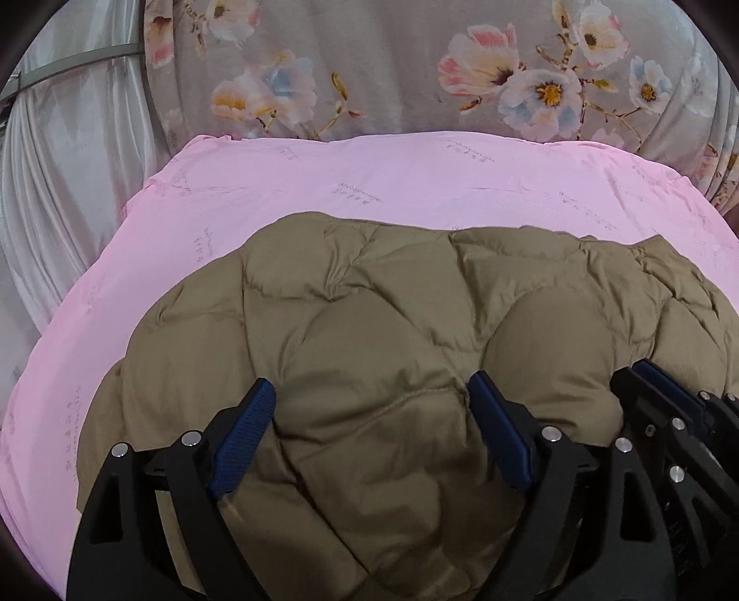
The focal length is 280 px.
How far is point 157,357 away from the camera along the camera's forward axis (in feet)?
0.36

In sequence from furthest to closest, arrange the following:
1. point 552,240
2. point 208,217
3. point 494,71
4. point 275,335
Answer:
point 494,71
point 208,217
point 552,240
point 275,335

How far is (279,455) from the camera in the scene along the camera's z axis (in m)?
0.09

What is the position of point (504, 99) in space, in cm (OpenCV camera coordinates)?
(29.0, -43.3, 45.0)

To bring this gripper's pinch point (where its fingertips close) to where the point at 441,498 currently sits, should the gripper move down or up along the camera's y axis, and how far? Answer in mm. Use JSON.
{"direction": "down", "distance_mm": 36}

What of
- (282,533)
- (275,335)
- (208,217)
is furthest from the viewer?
(208,217)

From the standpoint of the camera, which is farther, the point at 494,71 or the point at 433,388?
the point at 494,71

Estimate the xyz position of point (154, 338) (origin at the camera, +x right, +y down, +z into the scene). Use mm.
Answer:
(-111, 20, 115)

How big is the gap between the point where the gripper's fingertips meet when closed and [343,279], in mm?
51

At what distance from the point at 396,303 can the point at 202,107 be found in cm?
75.2

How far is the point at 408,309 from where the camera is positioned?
0.425ft

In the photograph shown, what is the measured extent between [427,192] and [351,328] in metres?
0.30

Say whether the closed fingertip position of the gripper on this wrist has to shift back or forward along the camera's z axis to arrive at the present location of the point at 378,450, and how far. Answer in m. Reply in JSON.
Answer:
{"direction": "back", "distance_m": 0.039}

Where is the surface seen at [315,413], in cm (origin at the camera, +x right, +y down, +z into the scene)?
(-2.0, 4.2, 9.9)

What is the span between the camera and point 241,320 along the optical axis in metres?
0.13

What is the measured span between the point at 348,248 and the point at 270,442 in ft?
0.37

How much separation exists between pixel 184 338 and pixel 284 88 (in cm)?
61.5

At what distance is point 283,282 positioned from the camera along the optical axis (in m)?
0.14

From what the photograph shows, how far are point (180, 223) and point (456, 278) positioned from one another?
41.4 centimetres

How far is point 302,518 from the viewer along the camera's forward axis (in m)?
0.08

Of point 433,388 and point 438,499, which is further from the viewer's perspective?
point 433,388

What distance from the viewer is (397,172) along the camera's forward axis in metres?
0.42

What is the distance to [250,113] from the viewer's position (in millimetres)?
531

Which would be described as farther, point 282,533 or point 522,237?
point 522,237

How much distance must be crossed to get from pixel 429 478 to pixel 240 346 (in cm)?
9.7

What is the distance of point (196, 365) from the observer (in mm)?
109

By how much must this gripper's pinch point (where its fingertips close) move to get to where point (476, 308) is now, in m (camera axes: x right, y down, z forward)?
(0.053, -0.031, 0.002)
